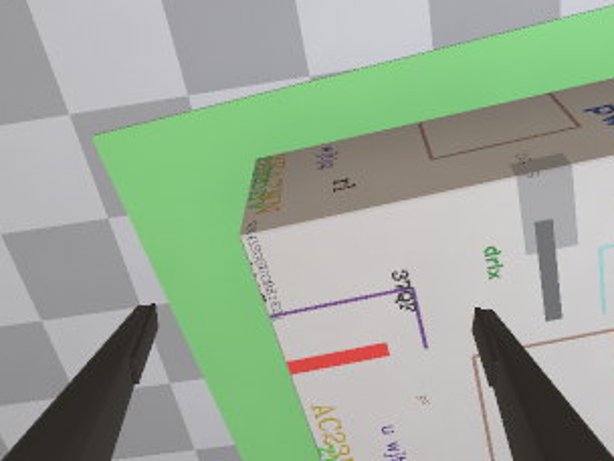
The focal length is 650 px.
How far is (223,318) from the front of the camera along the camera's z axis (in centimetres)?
32.7

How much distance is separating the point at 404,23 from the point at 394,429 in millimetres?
165

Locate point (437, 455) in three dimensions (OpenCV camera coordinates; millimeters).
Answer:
(56, 95, 282)

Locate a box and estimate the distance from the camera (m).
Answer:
[598,267], 0.230 m

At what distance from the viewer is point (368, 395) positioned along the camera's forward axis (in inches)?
10.40

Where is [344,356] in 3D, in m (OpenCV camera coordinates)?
(0.015, 0.048, 0.254)

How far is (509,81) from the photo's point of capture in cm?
26.0

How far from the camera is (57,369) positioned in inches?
13.69

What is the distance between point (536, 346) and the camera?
0.818ft

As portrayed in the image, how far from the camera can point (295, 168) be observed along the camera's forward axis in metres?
0.261

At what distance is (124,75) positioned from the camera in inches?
10.40

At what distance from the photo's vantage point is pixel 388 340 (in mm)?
249
